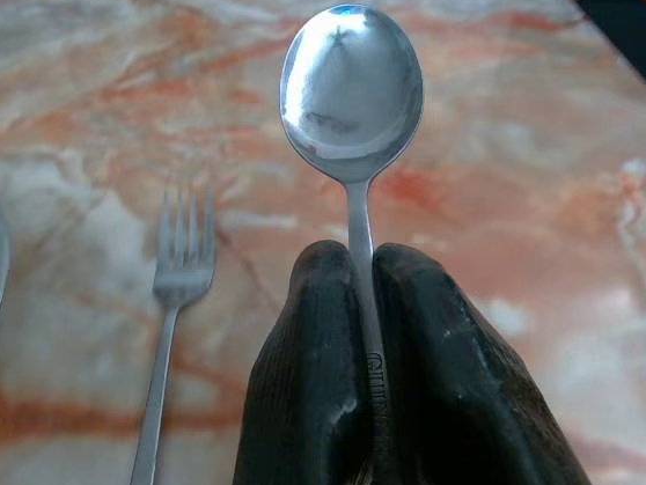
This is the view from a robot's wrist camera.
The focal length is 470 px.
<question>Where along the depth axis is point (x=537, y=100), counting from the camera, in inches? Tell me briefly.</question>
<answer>Looks like 10.6 inches.</answer>
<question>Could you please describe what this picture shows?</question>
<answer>Two black gripper fingers hold a shiny metal spoon above a marbled orange and white surface, with a fork lying to the left and part of another metal item at the left edge.</answer>
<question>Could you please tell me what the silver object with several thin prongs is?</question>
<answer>A fork</answer>
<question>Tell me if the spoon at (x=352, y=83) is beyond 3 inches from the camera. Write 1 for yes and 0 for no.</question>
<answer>1</answer>
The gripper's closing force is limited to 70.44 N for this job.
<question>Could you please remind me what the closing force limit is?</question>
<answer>70.44 N</answer>
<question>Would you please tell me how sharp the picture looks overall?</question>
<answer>It is fairly clear, though a little soft in places.</answer>
